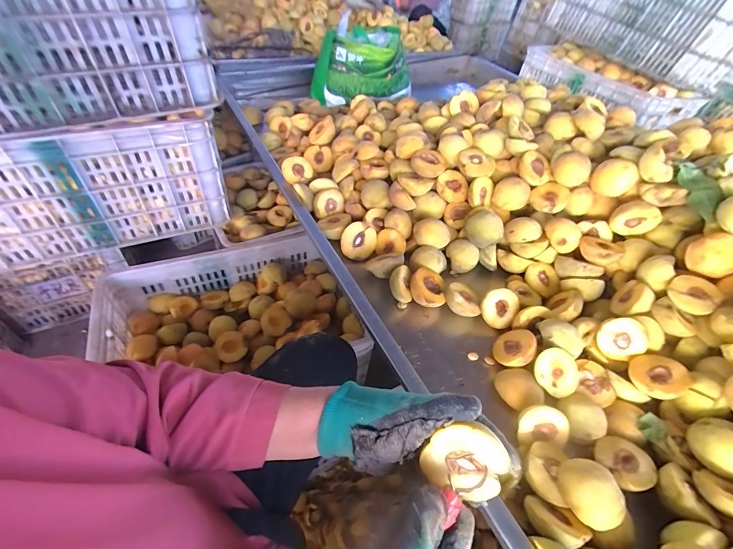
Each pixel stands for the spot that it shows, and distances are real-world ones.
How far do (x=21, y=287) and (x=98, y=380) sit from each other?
0.889m

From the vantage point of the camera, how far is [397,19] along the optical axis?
1659mm

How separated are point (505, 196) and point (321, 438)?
0.568m

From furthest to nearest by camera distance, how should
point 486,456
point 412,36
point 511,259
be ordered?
point 412,36
point 511,259
point 486,456

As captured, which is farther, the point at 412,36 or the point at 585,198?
the point at 412,36

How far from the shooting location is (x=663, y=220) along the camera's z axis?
616 millimetres

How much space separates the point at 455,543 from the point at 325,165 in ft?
2.527

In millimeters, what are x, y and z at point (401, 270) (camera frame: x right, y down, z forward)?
(60, -6, 596)

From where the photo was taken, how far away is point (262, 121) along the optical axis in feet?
3.393

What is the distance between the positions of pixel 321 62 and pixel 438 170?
1.991 ft

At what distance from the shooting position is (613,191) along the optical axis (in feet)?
2.099

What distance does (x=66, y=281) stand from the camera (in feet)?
3.000

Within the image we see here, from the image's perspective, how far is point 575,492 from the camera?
0.382 m

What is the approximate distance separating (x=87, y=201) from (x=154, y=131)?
0.214m

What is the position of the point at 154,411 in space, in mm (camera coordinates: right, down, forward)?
(-188, 122, 310)

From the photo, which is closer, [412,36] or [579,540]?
[579,540]

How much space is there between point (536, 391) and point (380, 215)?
421 mm

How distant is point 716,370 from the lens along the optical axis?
47.6cm

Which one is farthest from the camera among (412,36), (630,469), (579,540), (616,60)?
(412,36)

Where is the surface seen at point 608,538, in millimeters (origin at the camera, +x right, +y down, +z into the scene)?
(261, 285, 377)

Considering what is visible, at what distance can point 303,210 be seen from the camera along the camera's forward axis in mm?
713

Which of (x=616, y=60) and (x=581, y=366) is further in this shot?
(x=616, y=60)

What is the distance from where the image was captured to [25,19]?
490mm
